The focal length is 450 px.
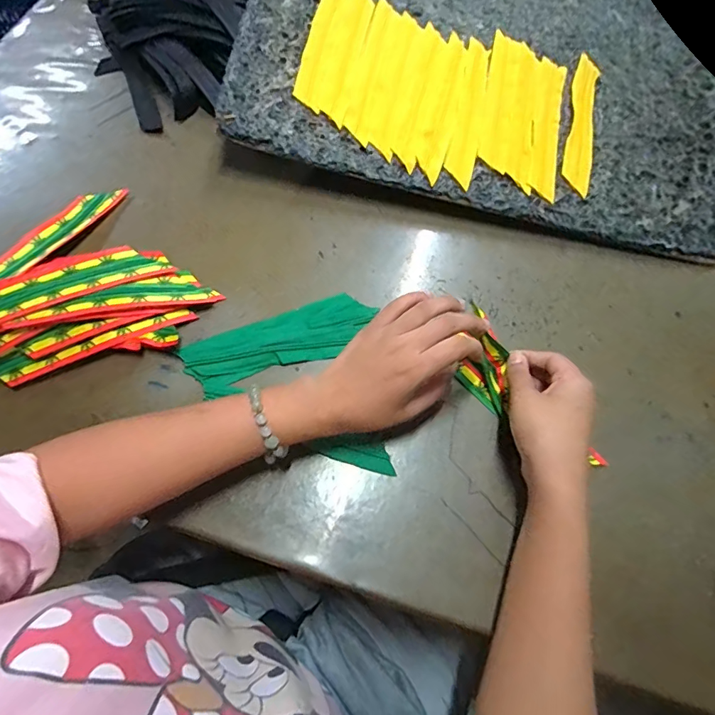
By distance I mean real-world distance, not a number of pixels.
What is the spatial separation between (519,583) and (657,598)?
14.0cm

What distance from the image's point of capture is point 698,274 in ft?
1.525

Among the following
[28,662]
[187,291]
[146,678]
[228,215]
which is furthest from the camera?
[228,215]

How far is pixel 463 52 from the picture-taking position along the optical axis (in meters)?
0.495

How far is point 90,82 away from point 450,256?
1.664 feet

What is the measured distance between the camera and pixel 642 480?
384 mm

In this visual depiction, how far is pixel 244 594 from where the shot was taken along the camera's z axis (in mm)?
477

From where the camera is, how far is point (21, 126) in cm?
52.7

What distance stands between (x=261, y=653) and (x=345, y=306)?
0.311m

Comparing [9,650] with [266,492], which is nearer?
[9,650]

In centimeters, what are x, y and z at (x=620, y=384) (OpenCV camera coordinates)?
(24.5, 2.6, 41.6)

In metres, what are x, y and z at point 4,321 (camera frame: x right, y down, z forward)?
(-0.306, -0.031, 0.386)

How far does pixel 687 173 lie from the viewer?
1.598 ft

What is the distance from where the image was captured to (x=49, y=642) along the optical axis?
0.212 meters

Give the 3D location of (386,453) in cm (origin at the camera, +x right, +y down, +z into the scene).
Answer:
(2.5, 8.3, 38.2)

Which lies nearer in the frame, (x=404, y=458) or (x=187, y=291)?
(x=404, y=458)

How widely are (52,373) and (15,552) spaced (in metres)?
0.188

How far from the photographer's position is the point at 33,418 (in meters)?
0.403

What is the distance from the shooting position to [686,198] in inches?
18.84

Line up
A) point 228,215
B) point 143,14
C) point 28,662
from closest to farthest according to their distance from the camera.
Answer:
1. point 28,662
2. point 228,215
3. point 143,14

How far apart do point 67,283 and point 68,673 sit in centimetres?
32.3

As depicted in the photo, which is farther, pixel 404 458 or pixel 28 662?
pixel 404 458

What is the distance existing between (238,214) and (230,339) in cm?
14.9
